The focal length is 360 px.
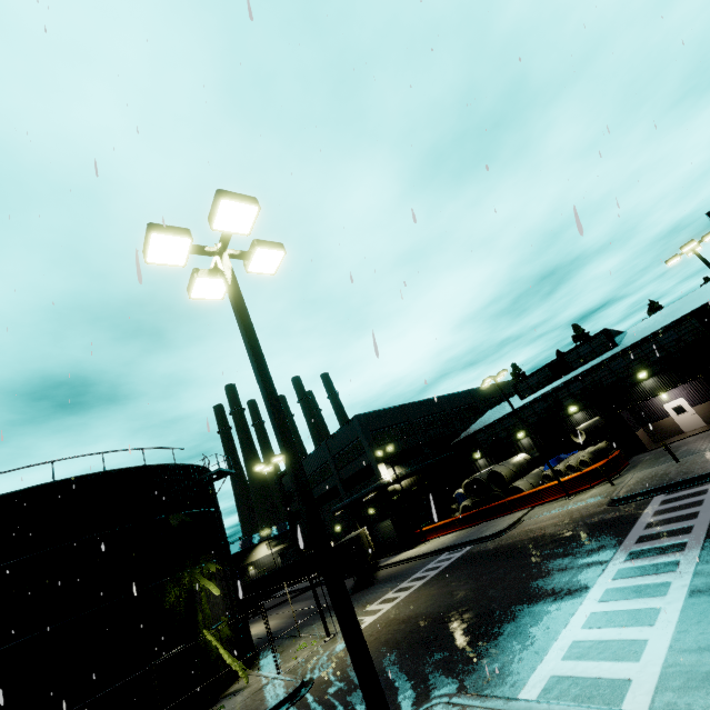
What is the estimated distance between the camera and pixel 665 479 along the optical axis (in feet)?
60.5

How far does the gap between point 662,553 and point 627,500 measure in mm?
8367

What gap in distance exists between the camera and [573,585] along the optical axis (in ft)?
40.4

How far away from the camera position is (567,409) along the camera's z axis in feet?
109

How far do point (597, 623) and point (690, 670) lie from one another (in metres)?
3.06

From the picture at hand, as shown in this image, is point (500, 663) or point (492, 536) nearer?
point (500, 663)

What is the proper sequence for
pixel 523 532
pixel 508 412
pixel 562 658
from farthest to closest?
pixel 508 412 > pixel 523 532 > pixel 562 658

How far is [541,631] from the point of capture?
34.1 feet

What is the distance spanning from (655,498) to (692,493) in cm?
195

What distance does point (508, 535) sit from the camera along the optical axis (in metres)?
23.7

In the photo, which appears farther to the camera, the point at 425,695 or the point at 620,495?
the point at 620,495

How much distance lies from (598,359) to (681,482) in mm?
18091

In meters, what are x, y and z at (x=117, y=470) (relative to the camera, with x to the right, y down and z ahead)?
(-12.98, 6.29, 19.37)

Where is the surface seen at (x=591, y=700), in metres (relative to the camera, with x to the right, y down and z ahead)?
(4.73, 6.92, 7.11)

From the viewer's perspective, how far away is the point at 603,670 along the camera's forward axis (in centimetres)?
775

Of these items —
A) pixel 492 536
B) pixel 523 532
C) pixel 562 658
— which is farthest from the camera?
pixel 492 536

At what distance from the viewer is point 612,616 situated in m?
9.53

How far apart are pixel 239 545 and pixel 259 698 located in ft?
230

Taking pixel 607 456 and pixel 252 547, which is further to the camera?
pixel 252 547

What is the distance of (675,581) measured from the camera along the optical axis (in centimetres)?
975

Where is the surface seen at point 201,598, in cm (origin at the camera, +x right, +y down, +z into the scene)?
(-840, 1329, 1941)

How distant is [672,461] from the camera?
21.2m

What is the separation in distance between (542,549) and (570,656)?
9913mm
